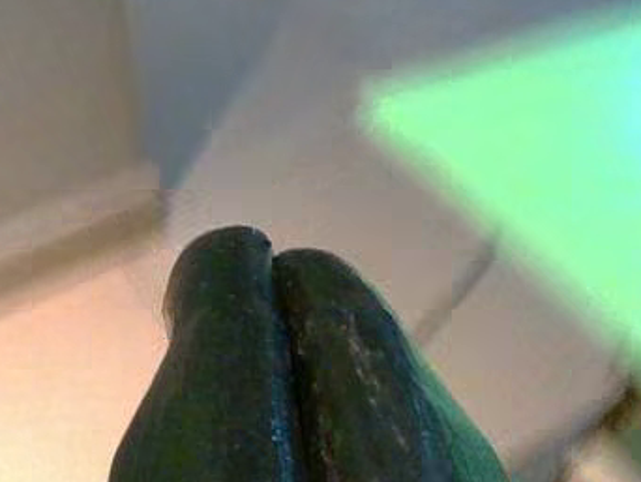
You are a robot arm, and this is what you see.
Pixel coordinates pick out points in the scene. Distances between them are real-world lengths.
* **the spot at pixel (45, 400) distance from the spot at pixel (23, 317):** 115 millimeters.
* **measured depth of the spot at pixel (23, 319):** 849 millimeters.
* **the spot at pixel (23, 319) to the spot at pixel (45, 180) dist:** 168 millimeters.
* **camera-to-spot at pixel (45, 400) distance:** 789 millimeters.
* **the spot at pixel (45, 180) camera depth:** 817 millimeters.
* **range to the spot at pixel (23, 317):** 851 millimeters.
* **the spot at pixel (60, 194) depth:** 840 millimeters.
